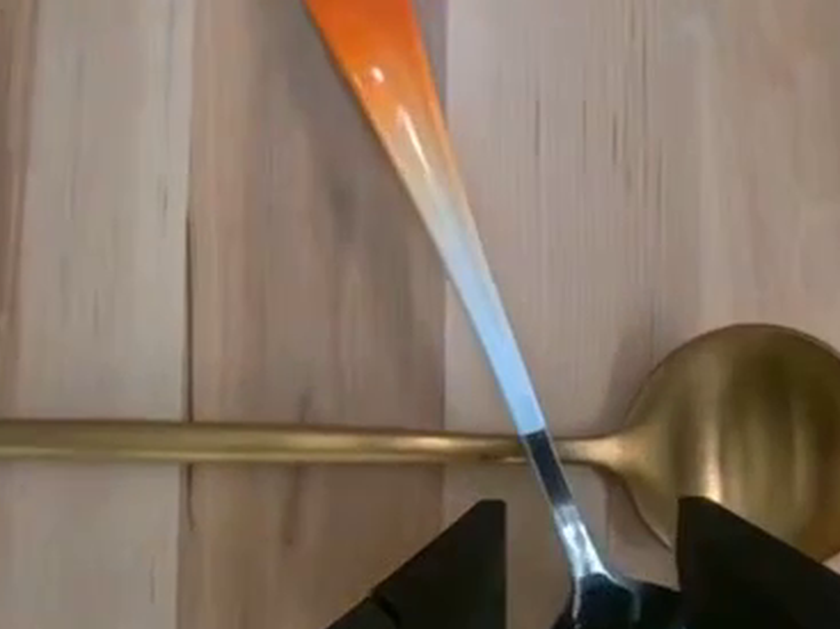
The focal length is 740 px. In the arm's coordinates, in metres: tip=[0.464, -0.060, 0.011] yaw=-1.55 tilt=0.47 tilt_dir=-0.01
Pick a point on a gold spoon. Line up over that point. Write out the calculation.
Gold spoon: at (754, 438)
Where the gripper would land: (593, 525)
Error right in the image ≈ 0.025 m
Error up in the image ≈ 0.013 m
Image right, in the arm's axes = (cos(yaw), sin(yaw)) = (cos(-1.55), sin(-1.55)) = (0.021, -1.000)
Image up, in the arm's axes = (-sin(yaw), cos(yaw)) = (1.000, 0.021)
Move = error right × image right + error up × image up = 0.025 × (0.021, -1.000) + 0.013 × (1.000, 0.021) = (0.014, -0.025) m
Target = tip + move = (0.464, -0.060) + (0.014, -0.025) = (0.478, -0.085) m
Length of the move = √(0.014² + (-0.025)²) = 0.029 m
Already lined up (within 0.02 m)? 0.029 ≥ 0.02, so no
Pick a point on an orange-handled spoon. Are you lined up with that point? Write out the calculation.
Orange-handled spoon: at (465, 280)
Where the gripper would land: (593, 525)
Error right in the image ≈ -0.020 m
Error up in the image ≈ 0.040 m
Image right, in the arm's axes = (cos(yaw), sin(yaw)) = (cos(-1.55), sin(-1.55)) = (0.021, -1.000)
Image up, in the arm's axes = (-sin(yaw), cos(yaw)) = (1.000, 0.021)
Move = error right × image right + error up × image up = -0.020 × (0.021, -1.000) + 0.040 × (1.000, 0.021) = (0.040, 0.021) m
Target = tip + move = (0.464, -0.060) + (0.040, 0.021) = (0.504, -0.039) m
Length of the move = √(0.040² + 0.021²) = 0.045 m
Lined up (within 0.02 m)? 0.045 ≥ 0.02, so no
